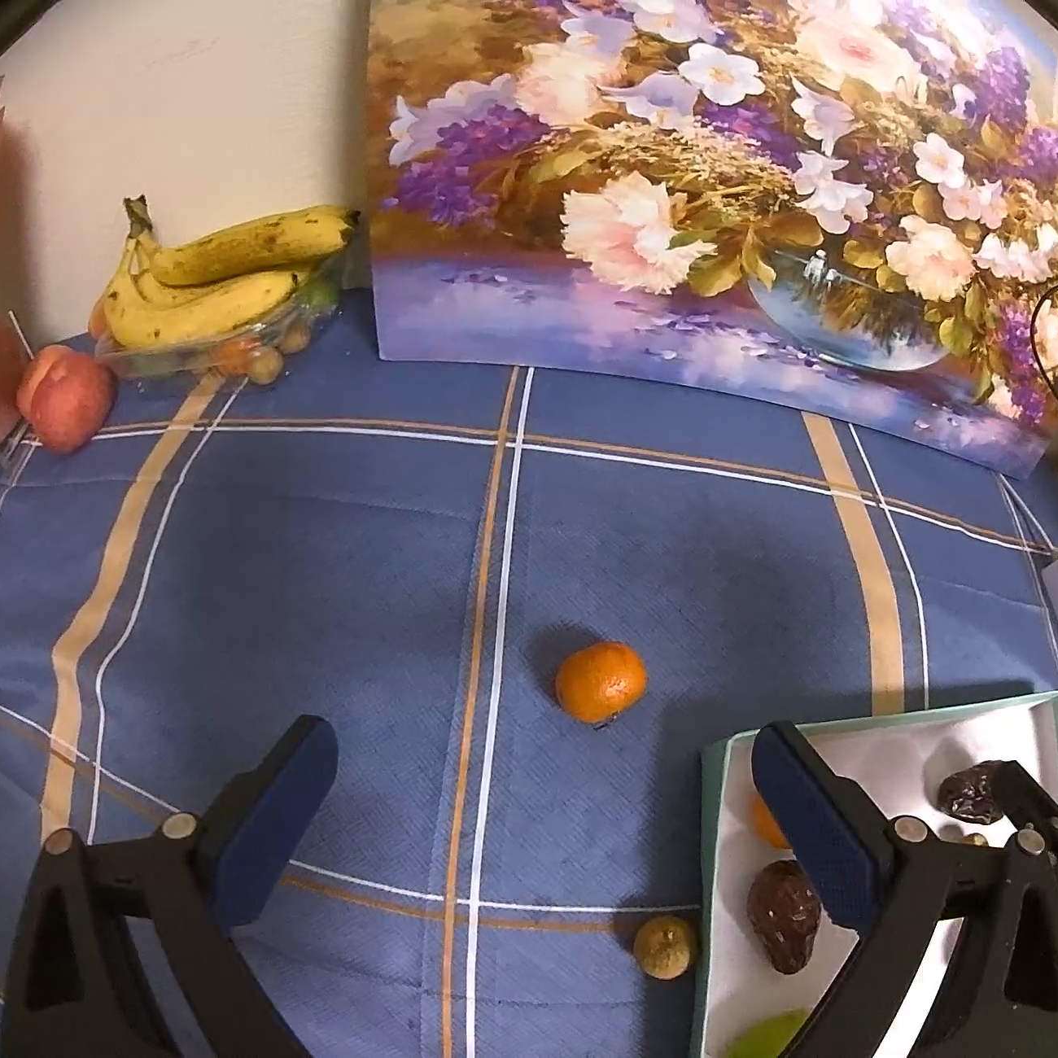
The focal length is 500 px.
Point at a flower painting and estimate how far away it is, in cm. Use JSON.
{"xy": [828, 207], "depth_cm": 19.2}
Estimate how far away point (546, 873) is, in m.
0.172
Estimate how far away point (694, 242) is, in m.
0.226
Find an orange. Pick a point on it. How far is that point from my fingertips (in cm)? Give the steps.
Where the fingertips would meet: pixel (539, 703), depth ≈ 13.1 cm
Orange: pixel (602, 677), depth ≈ 18.1 cm
Forward = object depth − fingertip depth = 18.1 − 13.1 = 5.0 cm
Right of the fingertips ≈ 2.3 cm
Down from the fingertips ≈ 0.4 cm
Distance = √(forward² + right² + down²) = √(5.0² + 2.3² + 0.4²) = 5.5 cm
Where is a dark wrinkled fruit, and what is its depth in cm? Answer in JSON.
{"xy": [783, 905], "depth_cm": 14.4}
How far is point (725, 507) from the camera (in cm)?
25.4
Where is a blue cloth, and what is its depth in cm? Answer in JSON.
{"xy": [380, 548], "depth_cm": 22.9}
